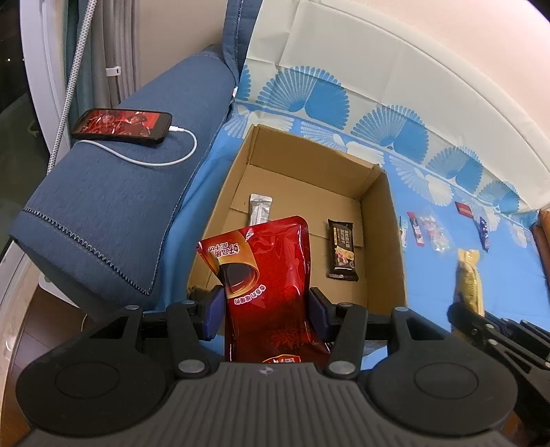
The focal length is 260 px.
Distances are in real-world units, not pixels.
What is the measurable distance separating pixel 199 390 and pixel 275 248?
10.9 cm

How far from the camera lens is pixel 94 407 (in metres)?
0.037

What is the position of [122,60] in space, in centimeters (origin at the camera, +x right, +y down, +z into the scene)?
(-53.7, -62.5, 67.6)

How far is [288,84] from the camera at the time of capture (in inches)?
24.99

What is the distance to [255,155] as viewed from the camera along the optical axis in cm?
51.3

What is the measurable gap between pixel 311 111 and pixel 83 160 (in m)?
0.617

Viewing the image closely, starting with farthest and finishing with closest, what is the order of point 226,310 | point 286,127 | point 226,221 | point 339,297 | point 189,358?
1. point 286,127
2. point 226,221
3. point 339,297
4. point 226,310
5. point 189,358

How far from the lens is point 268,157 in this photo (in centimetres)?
51.2

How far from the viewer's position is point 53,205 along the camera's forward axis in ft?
0.749

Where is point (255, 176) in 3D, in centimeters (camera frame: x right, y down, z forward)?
(-2.5, -11.0, 51.8)

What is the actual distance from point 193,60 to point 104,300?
61.6 centimetres

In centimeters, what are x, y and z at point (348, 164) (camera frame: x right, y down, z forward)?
(16.1, -13.2, 48.6)

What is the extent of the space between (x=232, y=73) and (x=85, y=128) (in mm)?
447

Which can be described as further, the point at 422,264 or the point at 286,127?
the point at 286,127

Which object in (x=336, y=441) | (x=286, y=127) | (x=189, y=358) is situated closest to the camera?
(x=336, y=441)

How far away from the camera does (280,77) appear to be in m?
0.621

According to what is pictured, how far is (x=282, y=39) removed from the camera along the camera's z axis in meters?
0.545

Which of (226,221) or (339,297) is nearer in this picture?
(339,297)

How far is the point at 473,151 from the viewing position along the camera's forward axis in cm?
65.5

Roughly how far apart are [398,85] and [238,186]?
55.8 centimetres

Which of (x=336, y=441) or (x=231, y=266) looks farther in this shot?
(x=231, y=266)

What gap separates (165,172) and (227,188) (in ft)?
0.315

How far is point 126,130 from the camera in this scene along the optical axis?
0.316 metres
